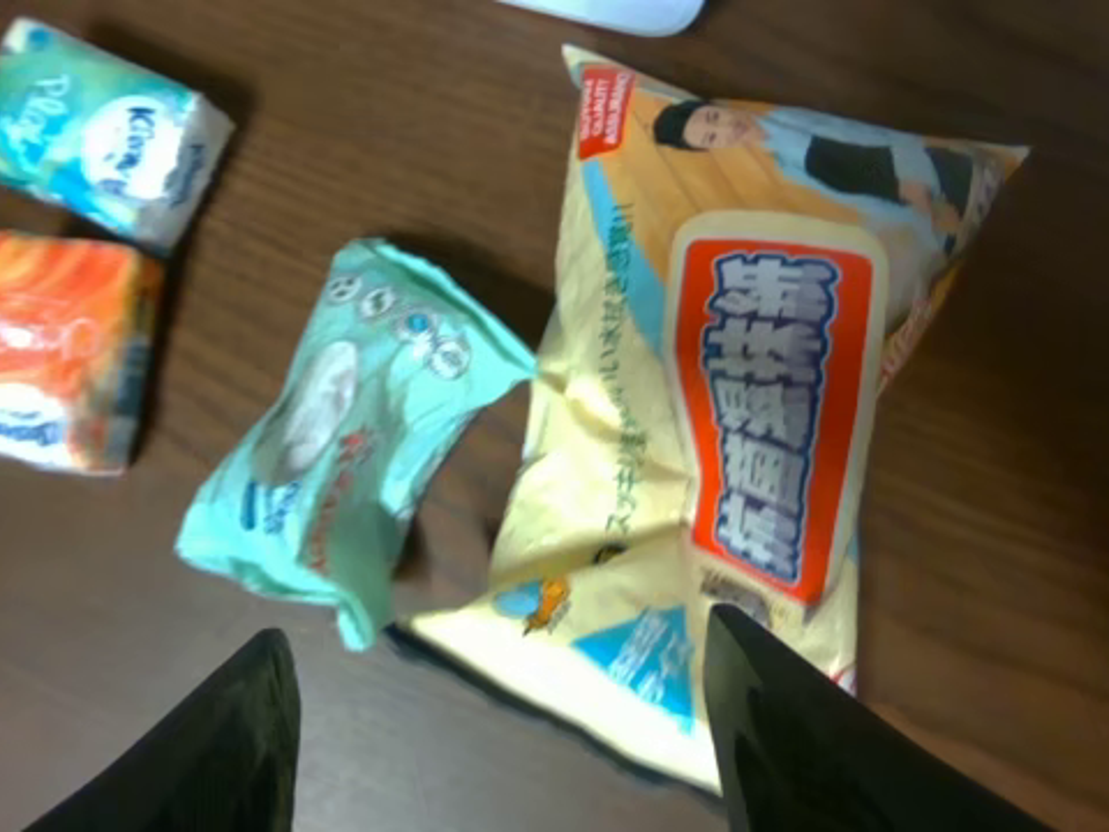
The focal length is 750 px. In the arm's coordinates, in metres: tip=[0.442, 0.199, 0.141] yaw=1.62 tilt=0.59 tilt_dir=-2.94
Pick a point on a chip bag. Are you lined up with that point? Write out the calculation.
Chip bag: at (768, 227)
Spot straight below the gripper: (520, 613)
Gap right in the image ≈ 0.061 m
Gap up in the image ≈ 0.091 m
Image right, in the arm's axes = (cos(yaw), sin(yaw)) = (cos(1.62), sin(1.62)) = (-0.049, 0.999)
Image up, in the arm's axes = (-sin(yaw), cos(yaw)) = (-0.999, -0.049)
Move = gap right * image right + gap up * image up = 0.061 * (-0.049, 0.999) + 0.091 * (-0.999, -0.049) = (-0.094, 0.056) m
Target = tip + move = (0.442, 0.199) + (-0.094, 0.056) = (0.348, 0.255) m
Length of the move = sqrt((-0.094)^2 + 0.056^2) = 0.109 m
Lined up (within 0.02 m)? 0.109 >= 0.02, so no
